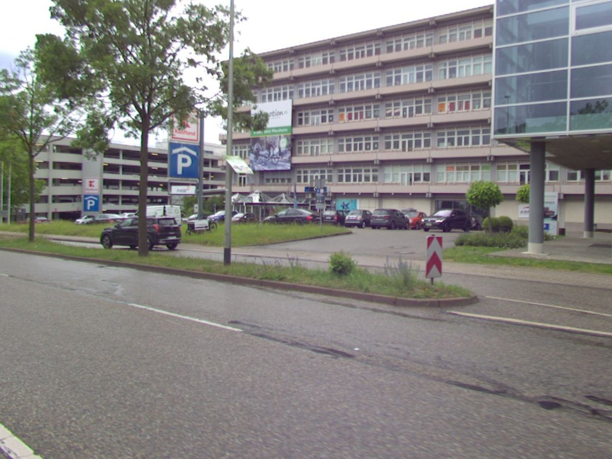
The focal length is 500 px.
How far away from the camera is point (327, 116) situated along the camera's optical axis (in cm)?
7233

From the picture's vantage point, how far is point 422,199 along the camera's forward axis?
6379 cm

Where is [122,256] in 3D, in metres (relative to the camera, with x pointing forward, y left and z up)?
(17.88, 6.42, -0.92)

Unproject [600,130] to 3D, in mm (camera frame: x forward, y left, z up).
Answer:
(15570, -9373, 3061)

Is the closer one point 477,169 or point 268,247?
point 268,247

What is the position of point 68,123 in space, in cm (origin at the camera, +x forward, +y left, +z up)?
(2434, 1150, 499)

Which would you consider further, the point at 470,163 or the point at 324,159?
the point at 324,159

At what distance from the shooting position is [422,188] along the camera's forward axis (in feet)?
205

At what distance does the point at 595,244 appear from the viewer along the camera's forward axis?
24.1 m

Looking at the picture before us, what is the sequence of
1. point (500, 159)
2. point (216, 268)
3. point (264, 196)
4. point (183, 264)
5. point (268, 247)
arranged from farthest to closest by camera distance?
1. point (264, 196)
2. point (500, 159)
3. point (268, 247)
4. point (183, 264)
5. point (216, 268)

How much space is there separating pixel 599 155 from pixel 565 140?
20.0 feet

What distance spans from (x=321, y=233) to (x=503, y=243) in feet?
33.5

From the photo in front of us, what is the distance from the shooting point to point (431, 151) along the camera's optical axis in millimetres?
62549

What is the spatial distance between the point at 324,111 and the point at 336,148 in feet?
19.2

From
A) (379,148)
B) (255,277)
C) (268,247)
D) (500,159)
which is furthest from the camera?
(379,148)

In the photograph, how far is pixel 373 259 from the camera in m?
18.6

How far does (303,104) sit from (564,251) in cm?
5787

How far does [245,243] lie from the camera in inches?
1017

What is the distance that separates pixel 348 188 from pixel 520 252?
50.6 meters

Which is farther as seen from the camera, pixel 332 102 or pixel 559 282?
pixel 332 102

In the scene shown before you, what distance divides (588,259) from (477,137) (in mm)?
48305

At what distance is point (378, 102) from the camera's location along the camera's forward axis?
2644 inches

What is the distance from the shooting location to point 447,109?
6147cm
